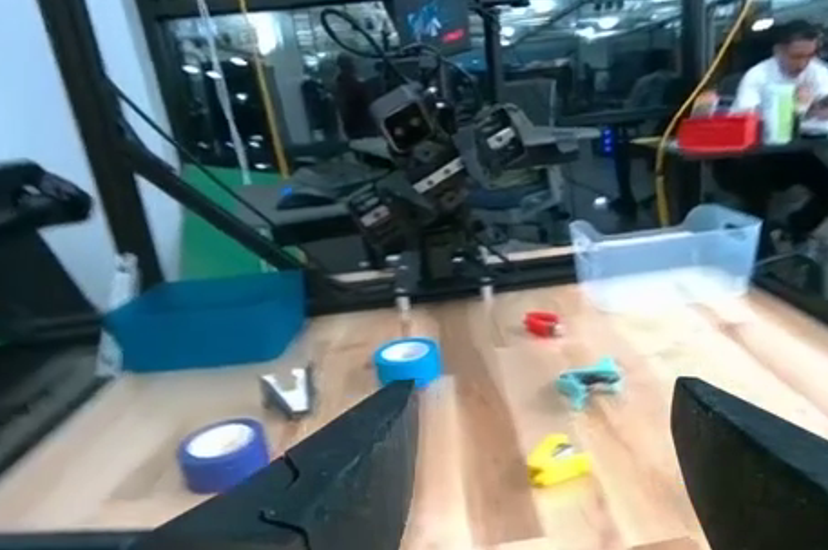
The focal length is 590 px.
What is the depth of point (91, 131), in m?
0.652
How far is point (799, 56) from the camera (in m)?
2.556
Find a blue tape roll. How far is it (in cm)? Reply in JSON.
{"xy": [223, 453], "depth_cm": 42.0}
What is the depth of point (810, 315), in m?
0.598
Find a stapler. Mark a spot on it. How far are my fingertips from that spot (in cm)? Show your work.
Where the fingertips would meet: at (555, 401), depth ~ 10.9 cm
Stapler: at (589, 380), depth ~ 49.7 cm
Forward = object depth - fingertip depth = 49.7 - 10.9 = 38.8 cm
Right of the fingertips ~ 6.6 cm
Down from the fingertips ~ 4.8 cm
Total distance = sqrt(forward**2 + right**2 + down**2) = sqrt(38.8**2 + 6.6**2 + 4.8**2) = 39.6 cm
